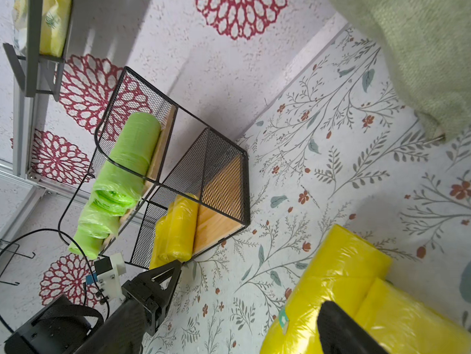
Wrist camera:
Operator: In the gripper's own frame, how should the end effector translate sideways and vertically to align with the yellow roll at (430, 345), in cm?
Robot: Move the gripper 10.8 cm right and 3.4 cm down.
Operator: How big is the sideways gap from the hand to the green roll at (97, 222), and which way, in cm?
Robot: Just about 20.8 cm left.
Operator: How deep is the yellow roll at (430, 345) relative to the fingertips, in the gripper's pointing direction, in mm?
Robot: 9 mm more.
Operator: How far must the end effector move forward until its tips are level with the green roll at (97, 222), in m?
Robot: Estimated 0.217 m.
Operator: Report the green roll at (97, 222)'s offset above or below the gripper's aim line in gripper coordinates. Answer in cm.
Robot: The up/down move of the end effector in its own frame that lines it up with the green roll at (97, 222) is 10.4 cm down.
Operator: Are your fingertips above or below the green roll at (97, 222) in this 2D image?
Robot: In the 2D image, the fingertips are below the green roll at (97, 222).
